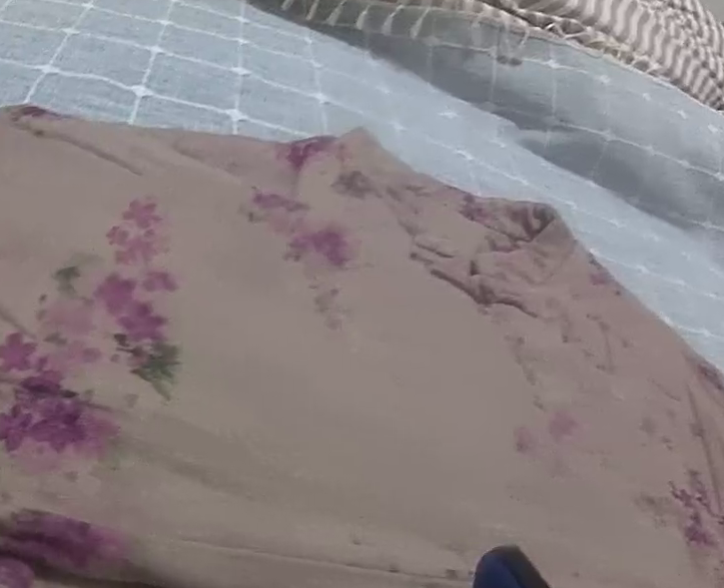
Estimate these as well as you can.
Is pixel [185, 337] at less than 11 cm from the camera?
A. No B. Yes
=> A. No
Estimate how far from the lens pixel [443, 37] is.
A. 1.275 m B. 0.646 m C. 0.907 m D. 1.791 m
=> B. 0.646 m
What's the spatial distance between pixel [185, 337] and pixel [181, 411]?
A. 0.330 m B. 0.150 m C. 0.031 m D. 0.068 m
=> C. 0.031 m
